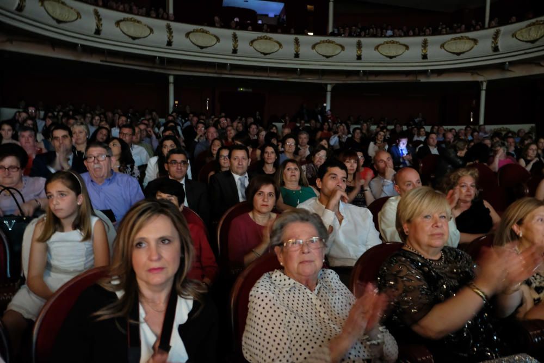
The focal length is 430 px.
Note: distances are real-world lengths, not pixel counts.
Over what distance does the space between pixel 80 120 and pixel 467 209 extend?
4.02 m

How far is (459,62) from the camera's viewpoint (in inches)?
510

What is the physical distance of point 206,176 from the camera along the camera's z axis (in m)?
4.87

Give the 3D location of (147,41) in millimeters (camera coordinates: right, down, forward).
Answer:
(-3354, -3756, 11453)

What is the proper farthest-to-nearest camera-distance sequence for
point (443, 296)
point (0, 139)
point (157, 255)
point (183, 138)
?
point (183, 138) > point (0, 139) > point (443, 296) > point (157, 255)

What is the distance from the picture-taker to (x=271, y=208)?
2814mm

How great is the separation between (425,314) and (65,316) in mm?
1274

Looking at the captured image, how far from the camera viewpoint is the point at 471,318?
5.41 ft

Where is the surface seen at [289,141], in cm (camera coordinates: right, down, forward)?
(21, -48, 516)

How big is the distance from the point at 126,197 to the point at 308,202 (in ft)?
4.29

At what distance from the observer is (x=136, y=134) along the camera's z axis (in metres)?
5.94

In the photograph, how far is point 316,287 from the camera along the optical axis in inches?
62.7

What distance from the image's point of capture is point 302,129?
868 centimetres

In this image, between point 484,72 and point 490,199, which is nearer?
point 490,199

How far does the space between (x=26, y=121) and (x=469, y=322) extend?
592cm

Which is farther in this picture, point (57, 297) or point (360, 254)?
point (360, 254)

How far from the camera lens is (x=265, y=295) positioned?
145 cm

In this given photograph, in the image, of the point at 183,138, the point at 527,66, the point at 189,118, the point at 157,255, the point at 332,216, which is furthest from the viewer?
the point at 527,66

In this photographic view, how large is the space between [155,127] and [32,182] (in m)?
6.85

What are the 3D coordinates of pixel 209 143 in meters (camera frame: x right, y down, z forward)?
(-0.94, -0.57, 6.42)

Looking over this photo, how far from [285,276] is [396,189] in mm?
1820

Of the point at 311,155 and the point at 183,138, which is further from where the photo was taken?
the point at 183,138

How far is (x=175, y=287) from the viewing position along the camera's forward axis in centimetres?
136
